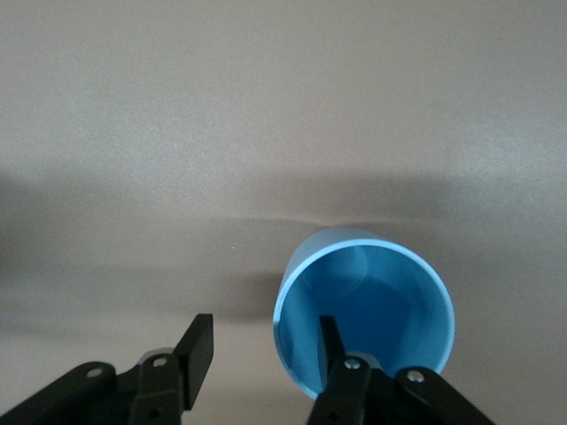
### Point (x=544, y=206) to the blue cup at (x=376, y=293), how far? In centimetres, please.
13.9 centimetres

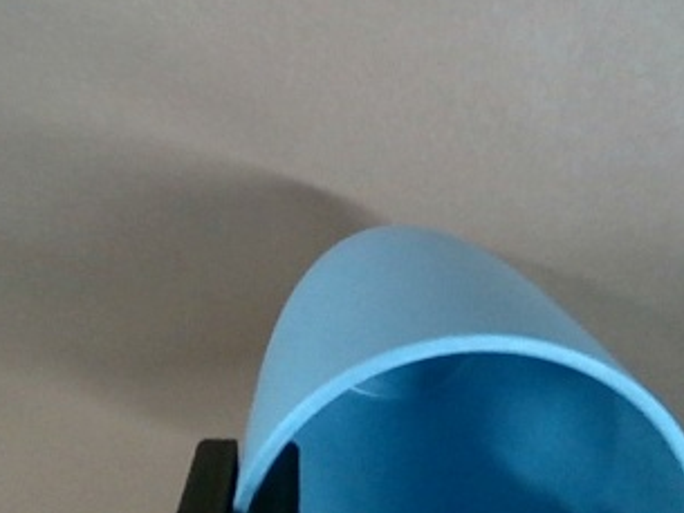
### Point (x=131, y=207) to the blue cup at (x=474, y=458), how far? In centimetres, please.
12.7 centimetres

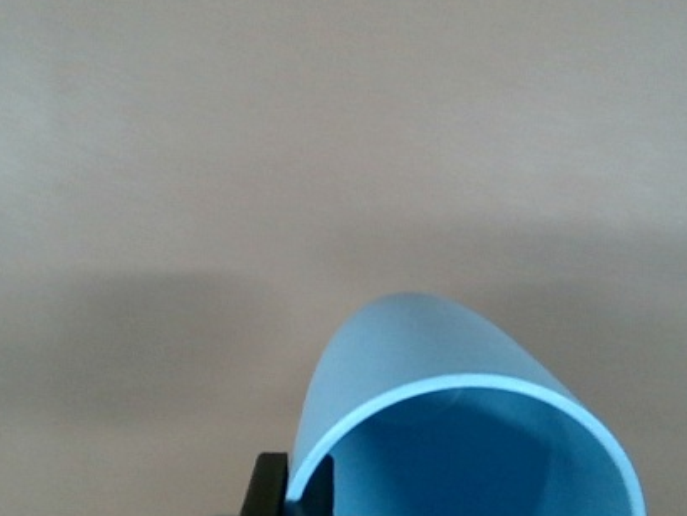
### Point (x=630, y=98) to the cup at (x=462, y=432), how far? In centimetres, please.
25.6 centimetres

